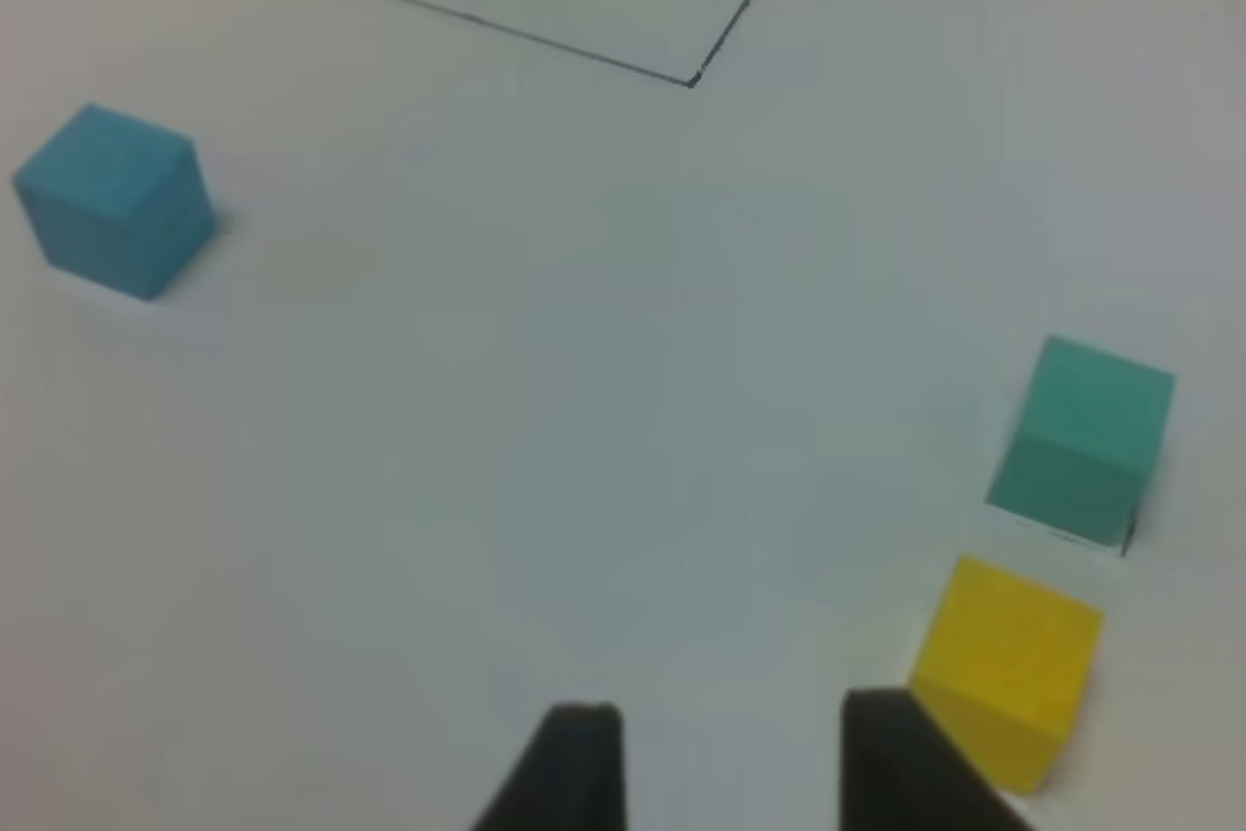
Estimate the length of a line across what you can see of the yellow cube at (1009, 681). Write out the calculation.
True size ~ 4.2 cm
Opposite edges: (923, 646), (1078, 710)
Size in pixels = sqrt((1078 - 923)**2 + (710 - 646)**2) = 168 px
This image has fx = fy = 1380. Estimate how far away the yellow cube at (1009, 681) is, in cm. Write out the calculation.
Distance from the camera = focal length * true size / size in pixels = 1380 * 4.2 / 168 = 34.5 cm
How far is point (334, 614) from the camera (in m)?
0.395
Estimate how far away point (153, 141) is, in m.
0.455
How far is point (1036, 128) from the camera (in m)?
0.550
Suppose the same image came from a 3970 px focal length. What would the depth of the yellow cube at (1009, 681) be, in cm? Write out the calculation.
Distance from the camera = focal length * true size / size in pixels = 3970 * 4.2 / 168 = 99.2 cm
